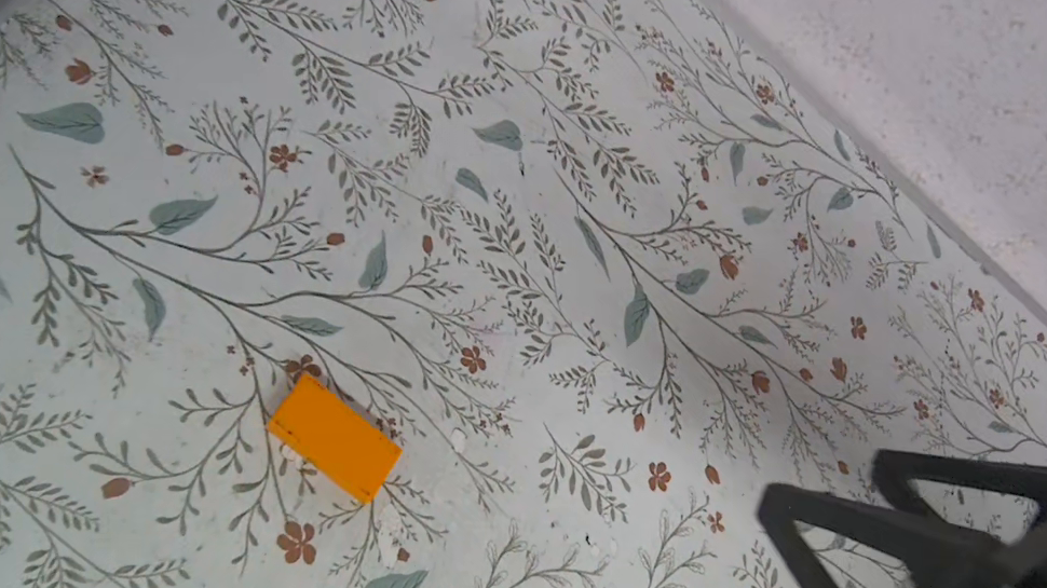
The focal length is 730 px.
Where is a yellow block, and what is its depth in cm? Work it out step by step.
Location: (316, 423)
Opposite edges: (285, 399), (386, 478)
Apparent size = √((386 − 285)² + (478 − 399)²) = 128 px
Physical size ≈ 5.7 cm
Distance from the camera = focal length × physical size / apparent size = 730 × 5.7 / 128 = 32.5 cm
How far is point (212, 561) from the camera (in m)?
0.32
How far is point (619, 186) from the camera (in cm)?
46.3
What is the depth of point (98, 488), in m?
0.31
